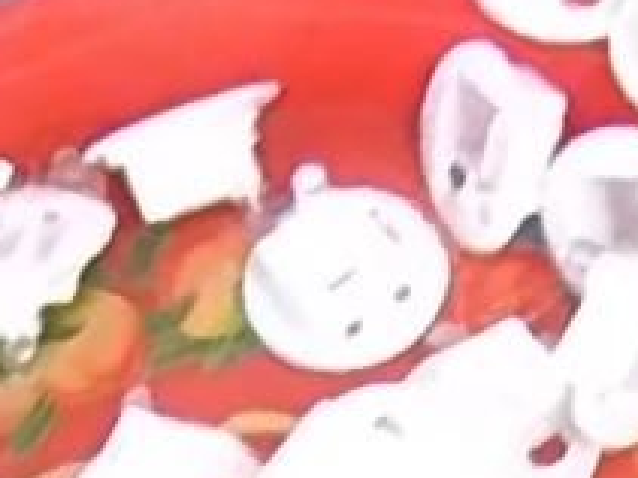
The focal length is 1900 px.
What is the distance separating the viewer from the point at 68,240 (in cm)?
31.4

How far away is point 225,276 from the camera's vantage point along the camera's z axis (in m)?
0.322

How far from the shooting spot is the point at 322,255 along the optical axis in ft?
1.013

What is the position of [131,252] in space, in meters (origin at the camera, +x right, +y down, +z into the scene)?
(-0.031, 0.002, 0.322)

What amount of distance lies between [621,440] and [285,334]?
0.058 m

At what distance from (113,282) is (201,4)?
0.050m

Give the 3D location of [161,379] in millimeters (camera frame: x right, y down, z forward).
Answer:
(-25, 23, 312)

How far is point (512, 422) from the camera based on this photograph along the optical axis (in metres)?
0.286

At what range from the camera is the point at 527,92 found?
305mm

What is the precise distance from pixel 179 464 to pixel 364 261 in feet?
0.144

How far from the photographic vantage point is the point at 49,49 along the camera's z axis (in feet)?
1.084

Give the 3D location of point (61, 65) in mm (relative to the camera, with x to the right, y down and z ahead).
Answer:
(-44, -30, 332)

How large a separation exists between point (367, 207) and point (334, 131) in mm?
19

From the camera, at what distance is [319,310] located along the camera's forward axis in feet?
1.012

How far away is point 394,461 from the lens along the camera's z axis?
0.945ft

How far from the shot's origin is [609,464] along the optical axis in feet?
0.963

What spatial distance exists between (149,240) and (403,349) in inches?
1.88
